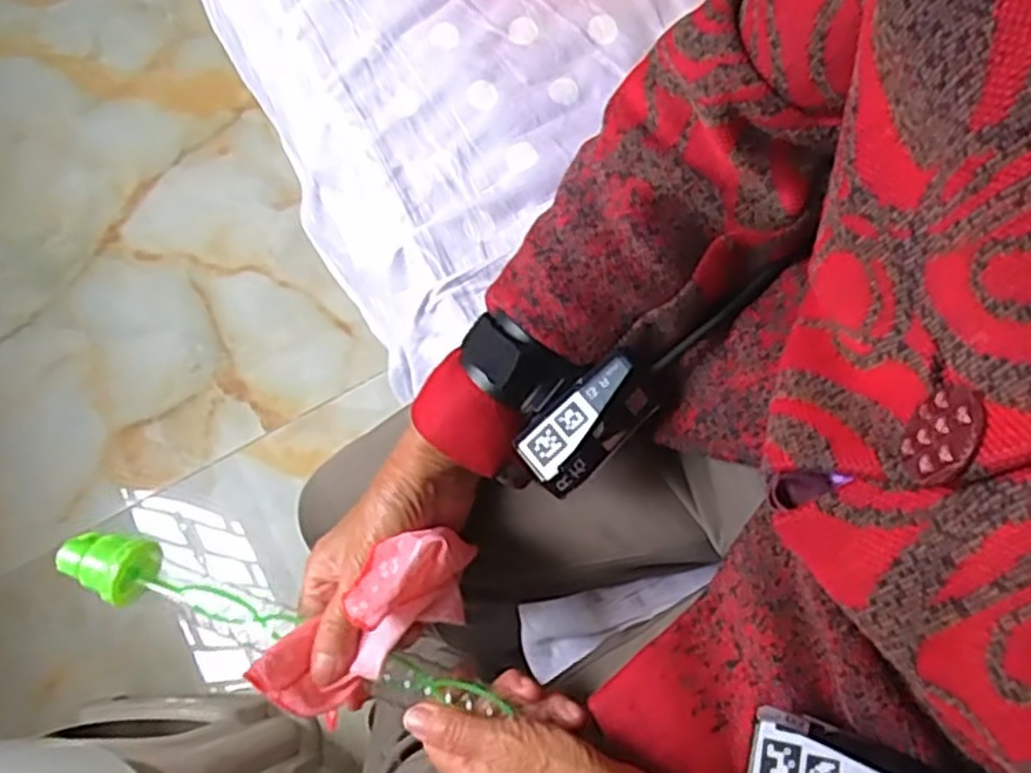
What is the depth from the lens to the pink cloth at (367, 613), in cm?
37.5
